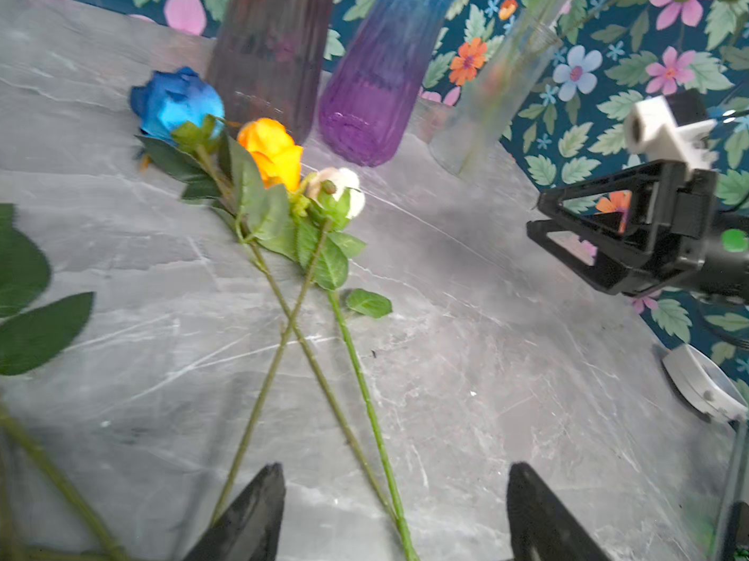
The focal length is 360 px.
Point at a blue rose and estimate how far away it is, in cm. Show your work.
Pixel: (177, 99)
Endpoints: (140, 118), (209, 85)
Size in pixels = √((209 − 140)² + (118 − 85)²) = 76 px
Actual size ≈ 5.4 cm
Depth = focal length × actual size ÷ size in pixels = 360 × 5.4 ÷ 76 = 25.6 cm
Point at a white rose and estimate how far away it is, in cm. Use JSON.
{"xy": [343, 177], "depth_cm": 32.6}
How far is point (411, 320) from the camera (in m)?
0.329
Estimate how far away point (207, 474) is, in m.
0.190
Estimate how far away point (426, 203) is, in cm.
46.1
